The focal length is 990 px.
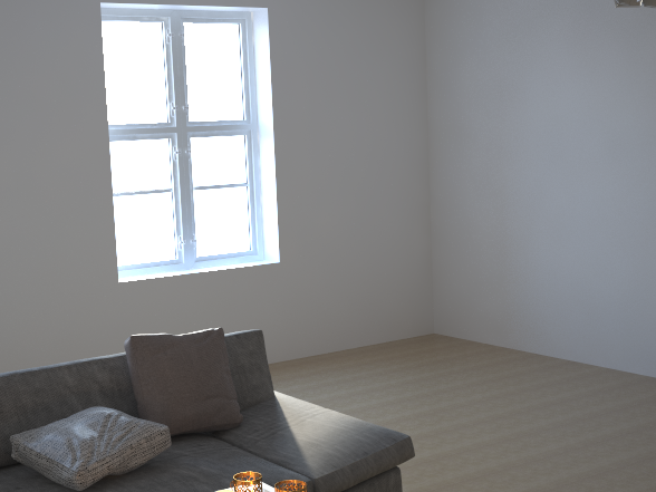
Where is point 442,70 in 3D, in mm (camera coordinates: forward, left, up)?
(7305, -824, 1272)

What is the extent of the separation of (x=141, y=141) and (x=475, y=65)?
94.6 inches

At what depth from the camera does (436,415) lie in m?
5.40

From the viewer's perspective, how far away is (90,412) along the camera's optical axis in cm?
335

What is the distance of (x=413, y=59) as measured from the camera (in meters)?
7.36

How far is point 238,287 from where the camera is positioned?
6596 millimetres

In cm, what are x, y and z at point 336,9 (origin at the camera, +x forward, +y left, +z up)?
(693, -5, 164)

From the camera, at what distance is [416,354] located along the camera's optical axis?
273 inches

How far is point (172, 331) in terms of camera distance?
6.33 m

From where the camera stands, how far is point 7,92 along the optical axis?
560 centimetres

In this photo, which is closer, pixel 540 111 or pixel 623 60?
pixel 623 60

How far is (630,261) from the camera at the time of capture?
615 centimetres

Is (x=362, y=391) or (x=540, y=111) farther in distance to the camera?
(x=540, y=111)

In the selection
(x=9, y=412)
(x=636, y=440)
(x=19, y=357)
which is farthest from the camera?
(x=19, y=357)

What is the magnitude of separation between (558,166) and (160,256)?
2.65m

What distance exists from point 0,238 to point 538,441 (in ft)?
10.4

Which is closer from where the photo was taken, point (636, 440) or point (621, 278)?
point (636, 440)

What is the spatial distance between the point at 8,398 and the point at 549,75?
4337mm

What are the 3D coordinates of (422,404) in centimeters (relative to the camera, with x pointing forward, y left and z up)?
(563, -53, -89)

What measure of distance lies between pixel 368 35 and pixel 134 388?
4186 millimetres

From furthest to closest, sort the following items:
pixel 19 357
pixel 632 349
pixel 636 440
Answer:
pixel 632 349 > pixel 19 357 > pixel 636 440

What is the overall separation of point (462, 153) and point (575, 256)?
1203 mm

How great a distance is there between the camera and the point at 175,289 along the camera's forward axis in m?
6.32
